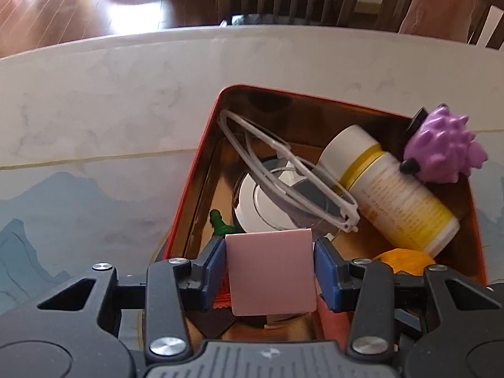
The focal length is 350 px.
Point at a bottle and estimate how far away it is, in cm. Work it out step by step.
Position in the image: (392, 185)
Opposite edges: (365, 217), (406, 175)
Span in pixels = √((406 - 365)² + (217 - 175)²) = 59 px
Actual span ≈ 3.9 cm
Distance = focal length · actual span / span in pixels = 350 · 3.9 / 59 = 23.1 cm
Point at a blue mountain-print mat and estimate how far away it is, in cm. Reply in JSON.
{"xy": [20, 223], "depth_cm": 21.2}
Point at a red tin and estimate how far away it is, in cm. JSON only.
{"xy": [474, 239], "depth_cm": 18.8}
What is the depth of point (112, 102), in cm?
29.7
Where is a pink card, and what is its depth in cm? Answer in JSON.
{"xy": [270, 277], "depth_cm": 14.9}
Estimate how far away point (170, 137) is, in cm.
28.0
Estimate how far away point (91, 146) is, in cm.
26.5
